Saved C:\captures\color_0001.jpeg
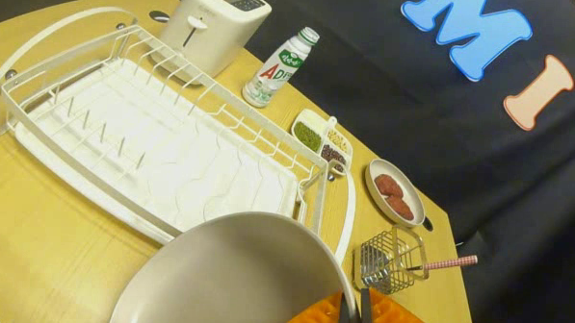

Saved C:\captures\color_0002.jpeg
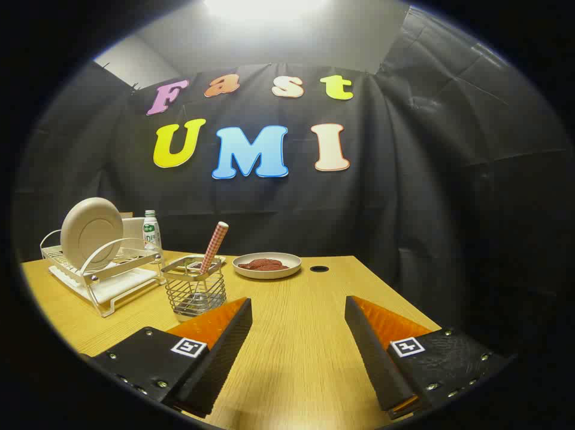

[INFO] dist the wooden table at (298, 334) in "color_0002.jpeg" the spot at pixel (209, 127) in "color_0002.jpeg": 42.5 in
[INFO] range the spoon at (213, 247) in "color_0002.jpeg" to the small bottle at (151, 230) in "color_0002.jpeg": 18.0 in
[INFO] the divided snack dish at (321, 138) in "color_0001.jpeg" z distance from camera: 26.0 in
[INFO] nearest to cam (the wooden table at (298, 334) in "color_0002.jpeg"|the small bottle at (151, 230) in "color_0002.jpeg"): the wooden table
